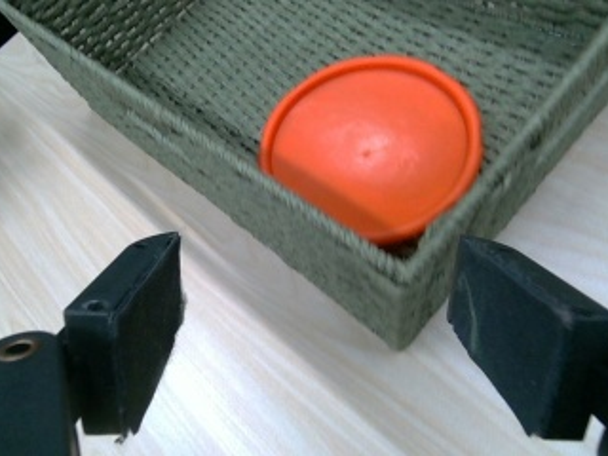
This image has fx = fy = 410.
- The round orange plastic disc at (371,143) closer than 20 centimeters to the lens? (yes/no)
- no
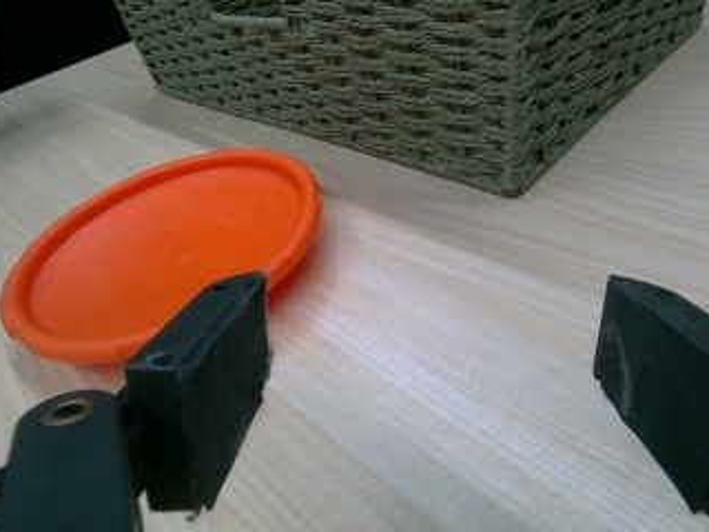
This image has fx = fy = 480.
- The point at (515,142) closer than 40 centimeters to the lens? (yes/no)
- yes
